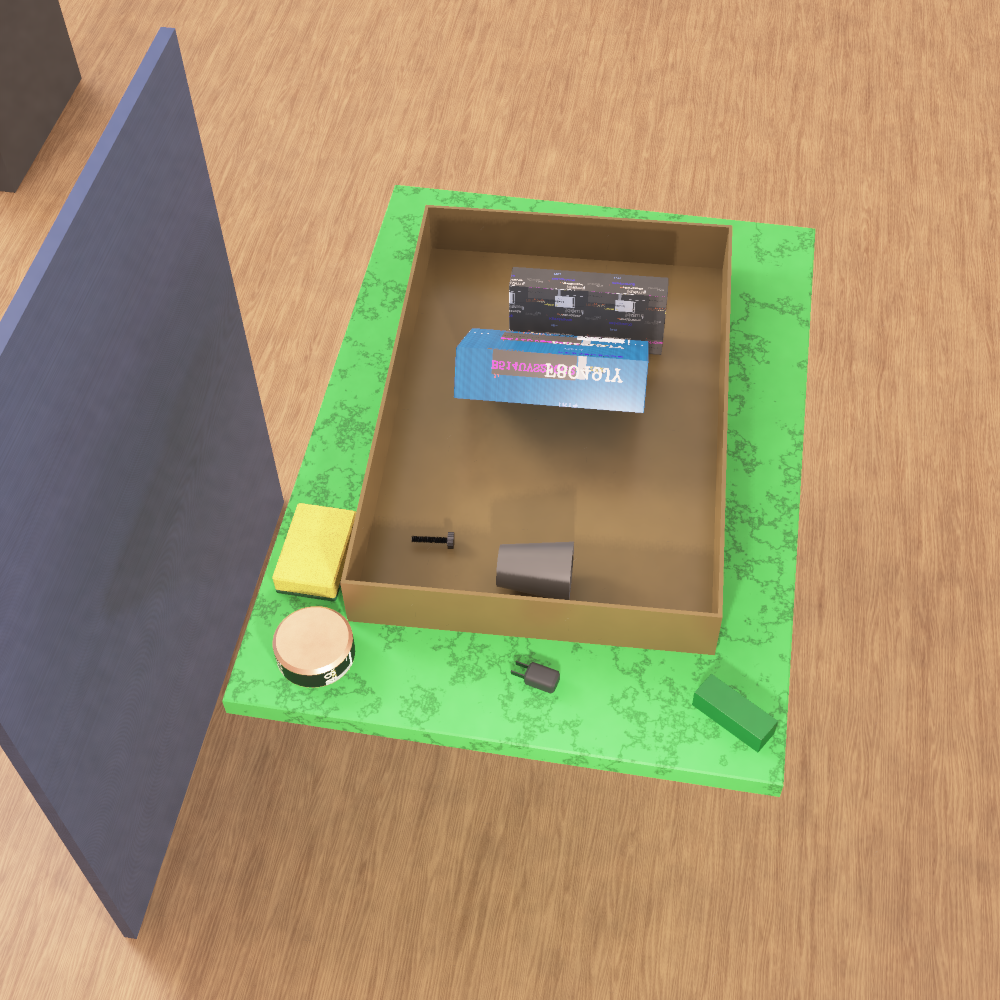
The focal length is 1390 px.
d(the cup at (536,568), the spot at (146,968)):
3.5 ft
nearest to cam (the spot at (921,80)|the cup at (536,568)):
The cup at (536,568)
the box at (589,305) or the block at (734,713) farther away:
The box
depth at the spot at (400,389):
5.7 ft
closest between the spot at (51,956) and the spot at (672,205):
The spot at (51,956)
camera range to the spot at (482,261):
6.1 ft
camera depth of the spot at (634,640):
4.9 ft
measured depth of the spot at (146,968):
7.0 ft
